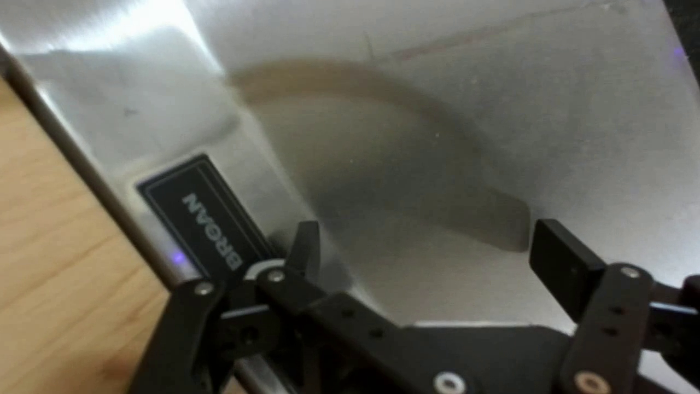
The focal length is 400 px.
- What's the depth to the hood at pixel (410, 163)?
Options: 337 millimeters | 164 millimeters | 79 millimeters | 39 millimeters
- 164 millimeters
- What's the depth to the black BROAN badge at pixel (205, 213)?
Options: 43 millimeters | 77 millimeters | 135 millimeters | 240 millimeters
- 135 millimeters
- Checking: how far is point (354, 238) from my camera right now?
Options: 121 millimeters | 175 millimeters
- 175 millimeters
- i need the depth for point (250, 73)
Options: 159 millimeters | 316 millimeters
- 159 millimeters
